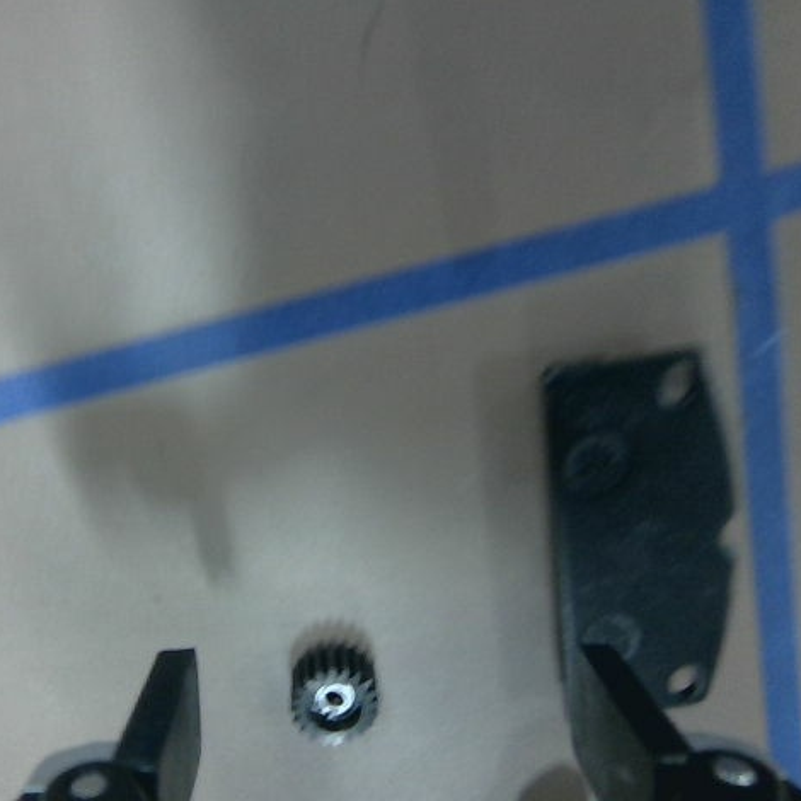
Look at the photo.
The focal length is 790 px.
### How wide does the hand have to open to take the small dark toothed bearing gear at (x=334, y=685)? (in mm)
23 mm

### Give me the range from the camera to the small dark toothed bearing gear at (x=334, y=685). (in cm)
21.7 cm

